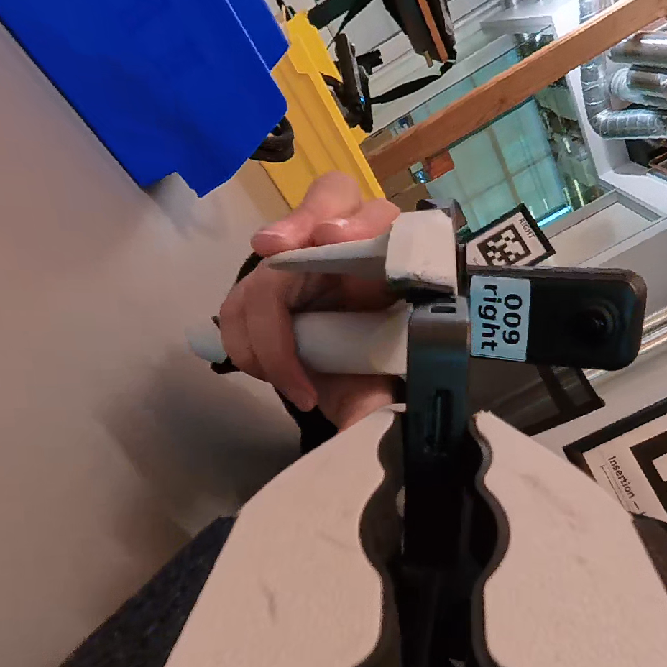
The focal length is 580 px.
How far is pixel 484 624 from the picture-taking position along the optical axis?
66 millimetres

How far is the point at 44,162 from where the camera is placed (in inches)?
12.55

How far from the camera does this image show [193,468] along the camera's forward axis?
27.3 centimetres

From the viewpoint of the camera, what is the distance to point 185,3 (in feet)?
1.130

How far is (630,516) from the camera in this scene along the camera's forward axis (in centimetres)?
8.2

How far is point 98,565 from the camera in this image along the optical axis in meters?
0.193

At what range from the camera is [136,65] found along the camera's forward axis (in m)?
0.362

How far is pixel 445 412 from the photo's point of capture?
0.393 ft

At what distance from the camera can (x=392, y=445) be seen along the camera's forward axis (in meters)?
0.111
